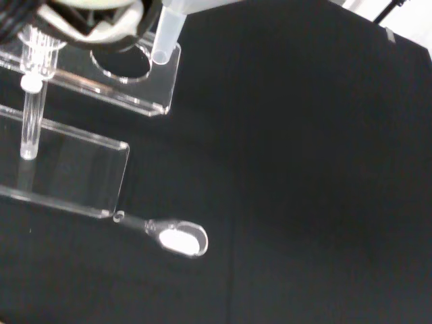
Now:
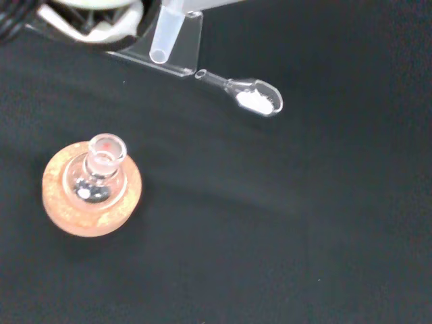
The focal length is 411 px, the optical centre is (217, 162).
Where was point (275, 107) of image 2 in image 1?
[201, 247]
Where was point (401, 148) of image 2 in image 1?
[337, 281]
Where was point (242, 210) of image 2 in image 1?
out of view
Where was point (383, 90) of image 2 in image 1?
[319, 215]
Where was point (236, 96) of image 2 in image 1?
[158, 236]
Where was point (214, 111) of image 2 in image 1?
[131, 257]
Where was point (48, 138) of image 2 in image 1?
out of view
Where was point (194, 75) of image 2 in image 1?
[112, 218]
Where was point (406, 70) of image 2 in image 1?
[344, 191]
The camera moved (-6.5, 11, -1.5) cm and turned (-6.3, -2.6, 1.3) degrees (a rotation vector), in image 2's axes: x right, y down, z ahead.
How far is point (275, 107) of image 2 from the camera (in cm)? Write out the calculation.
Same point in image 1: (201, 247)
Lens distortion: small
Corrected for the turn = (201, 247) rotated by (6.3, 2.6, -1.3) degrees = (221, 201)
Disparity in y = 201 - 107 = 94 px
Pixels from centre = 201 - 162 = 39 px
Depth = (focal length · move down - pixels from centre · move ahead) / disparity = (411 · 11 - 39 · (-1.5)) / 94 = (4521 - (-58.5)) / 94 = 4579.5 / 94 = 48.7 cm
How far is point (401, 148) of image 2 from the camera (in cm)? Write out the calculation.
Same point in image 1: (337, 281)
Lens distortion: small
Corrected for the turn = (337, 281) rotated by (6.3, 2.6, -1.3) degrees = (356, 232)
Disparity in y = 232 - 148 = 84 px
Pixels from centre = 232 - 162 = 70 px
Depth = (focal length · move down - pixels from centre · move ahead) / disparity = (411 · 11 - 70 · (-1.5)) / 84 = (4521 - (-105)) / 84 = 4626 / 84 = 55.1 cm
